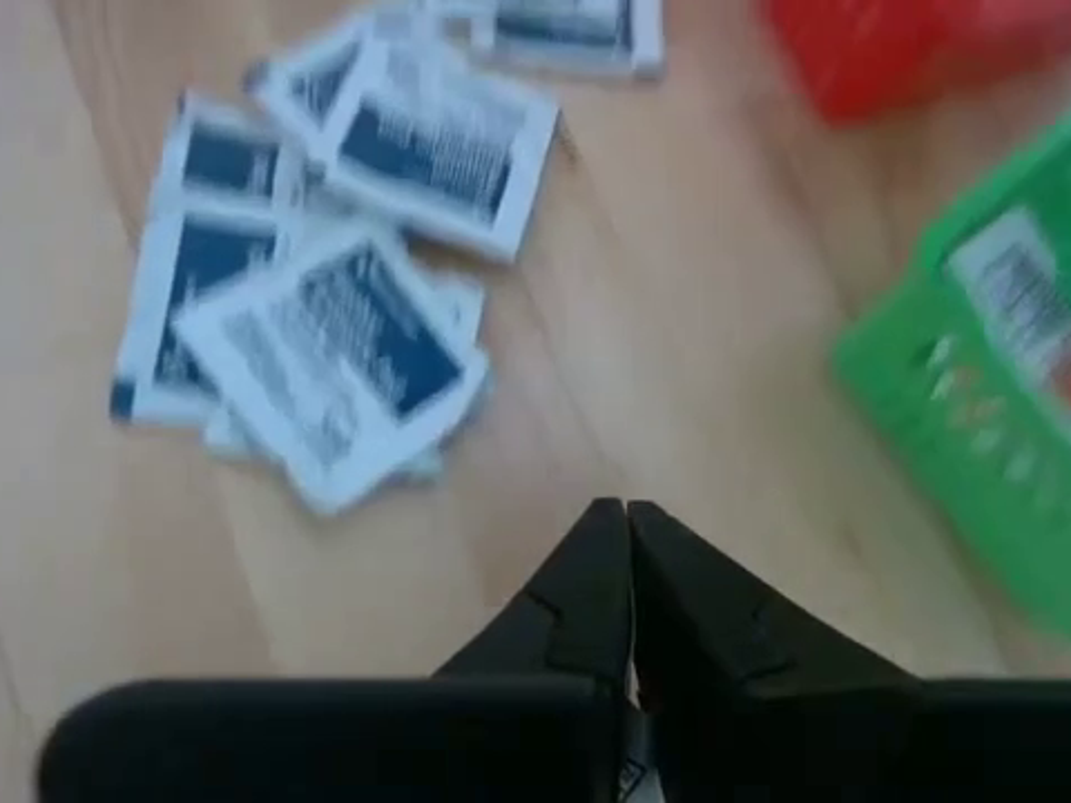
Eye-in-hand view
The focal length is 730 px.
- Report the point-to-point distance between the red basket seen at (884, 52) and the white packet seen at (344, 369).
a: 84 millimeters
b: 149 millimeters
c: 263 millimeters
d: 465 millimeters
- b: 149 millimeters
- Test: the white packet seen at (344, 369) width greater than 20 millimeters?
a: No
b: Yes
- b: Yes
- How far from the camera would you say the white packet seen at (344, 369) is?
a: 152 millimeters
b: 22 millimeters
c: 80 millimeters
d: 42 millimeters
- a: 152 millimeters
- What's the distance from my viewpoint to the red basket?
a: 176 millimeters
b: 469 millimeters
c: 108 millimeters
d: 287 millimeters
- a: 176 millimeters
